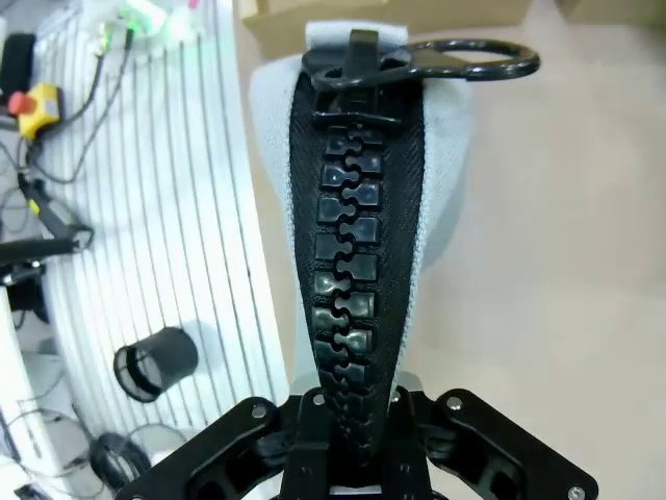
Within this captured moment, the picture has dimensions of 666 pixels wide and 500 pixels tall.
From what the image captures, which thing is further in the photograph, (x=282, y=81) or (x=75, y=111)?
(x=75, y=111)

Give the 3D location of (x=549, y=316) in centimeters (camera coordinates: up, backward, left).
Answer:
(-5.2, -30.0, -19.4)

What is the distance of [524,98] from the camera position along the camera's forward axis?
28.8 centimetres

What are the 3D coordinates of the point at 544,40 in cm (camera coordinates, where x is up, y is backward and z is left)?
(20.6, -27.8, -20.1)

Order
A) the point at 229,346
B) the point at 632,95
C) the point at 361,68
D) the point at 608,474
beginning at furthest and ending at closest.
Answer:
the point at 229,346
the point at 608,474
the point at 632,95
the point at 361,68

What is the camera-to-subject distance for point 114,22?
16.47 inches

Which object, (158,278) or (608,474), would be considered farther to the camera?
(158,278)

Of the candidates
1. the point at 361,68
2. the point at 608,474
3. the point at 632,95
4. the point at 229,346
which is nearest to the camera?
the point at 361,68

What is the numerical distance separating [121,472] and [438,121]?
0.746m

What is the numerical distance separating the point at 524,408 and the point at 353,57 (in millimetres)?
344

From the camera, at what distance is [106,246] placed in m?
0.524

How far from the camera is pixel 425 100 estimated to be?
79 millimetres

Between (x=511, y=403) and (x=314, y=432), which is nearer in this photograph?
(x=314, y=432)

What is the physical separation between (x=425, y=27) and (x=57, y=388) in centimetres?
77.5

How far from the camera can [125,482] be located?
0.542 meters

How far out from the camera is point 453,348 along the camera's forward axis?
1.036ft

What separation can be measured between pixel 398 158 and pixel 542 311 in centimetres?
28.9

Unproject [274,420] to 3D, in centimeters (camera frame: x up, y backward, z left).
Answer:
(-4.5, -9.8, 1.6)

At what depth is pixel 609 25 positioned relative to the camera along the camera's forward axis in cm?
26.3

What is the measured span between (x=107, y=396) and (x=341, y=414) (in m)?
0.638

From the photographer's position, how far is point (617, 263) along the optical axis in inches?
11.21

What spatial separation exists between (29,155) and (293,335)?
623 mm

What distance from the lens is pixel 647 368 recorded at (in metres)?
0.284
